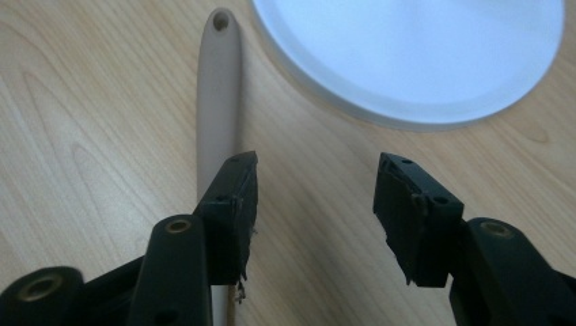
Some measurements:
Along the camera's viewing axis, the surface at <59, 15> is 167 mm out.
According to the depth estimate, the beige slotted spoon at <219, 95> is 151 mm from the camera.
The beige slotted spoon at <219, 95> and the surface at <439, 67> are 129 mm apart.
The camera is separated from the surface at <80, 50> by 164 mm.
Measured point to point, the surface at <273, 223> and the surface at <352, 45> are 111 mm apart.
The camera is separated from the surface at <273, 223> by 154 mm.
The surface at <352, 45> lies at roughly 171 mm from the camera.
